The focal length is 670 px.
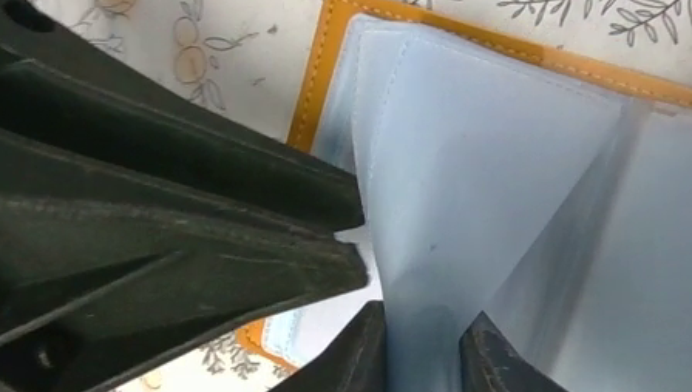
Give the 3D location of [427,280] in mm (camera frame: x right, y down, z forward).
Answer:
(17, 17, 134)

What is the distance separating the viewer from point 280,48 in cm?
19.3

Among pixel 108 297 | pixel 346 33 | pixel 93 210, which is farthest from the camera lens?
pixel 346 33

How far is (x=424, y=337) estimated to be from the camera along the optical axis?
0.131 m

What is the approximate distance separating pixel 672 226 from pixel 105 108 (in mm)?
112

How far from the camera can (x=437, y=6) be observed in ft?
0.548

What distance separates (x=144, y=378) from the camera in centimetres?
22.7

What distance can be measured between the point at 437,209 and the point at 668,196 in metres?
0.044

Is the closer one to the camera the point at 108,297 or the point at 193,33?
the point at 108,297

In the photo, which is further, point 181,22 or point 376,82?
point 181,22

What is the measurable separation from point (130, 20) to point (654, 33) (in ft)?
0.518

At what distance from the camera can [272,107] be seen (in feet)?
0.639

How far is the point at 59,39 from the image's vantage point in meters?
0.146

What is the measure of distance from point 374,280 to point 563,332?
45 millimetres

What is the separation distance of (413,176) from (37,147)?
2.73 inches

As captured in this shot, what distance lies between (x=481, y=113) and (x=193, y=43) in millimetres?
110

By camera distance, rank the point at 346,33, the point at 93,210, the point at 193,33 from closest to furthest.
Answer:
the point at 93,210
the point at 346,33
the point at 193,33

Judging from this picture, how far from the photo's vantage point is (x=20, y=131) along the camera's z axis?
14.7 cm

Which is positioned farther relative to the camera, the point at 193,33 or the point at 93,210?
the point at 193,33

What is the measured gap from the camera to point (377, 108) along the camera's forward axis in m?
0.139

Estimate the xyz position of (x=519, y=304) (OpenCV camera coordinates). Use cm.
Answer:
(3.5, 2.2, 13.0)

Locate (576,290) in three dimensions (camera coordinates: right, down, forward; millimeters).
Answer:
(44, 18, 123)

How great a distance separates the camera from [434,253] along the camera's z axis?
13.4cm
